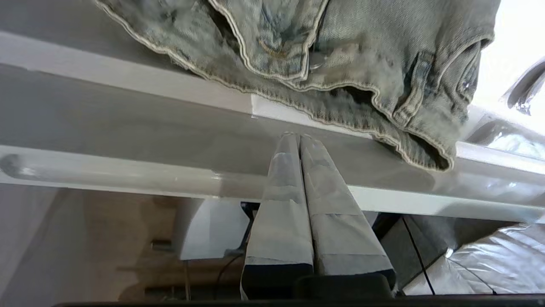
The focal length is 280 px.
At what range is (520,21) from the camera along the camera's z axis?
36.6 cm
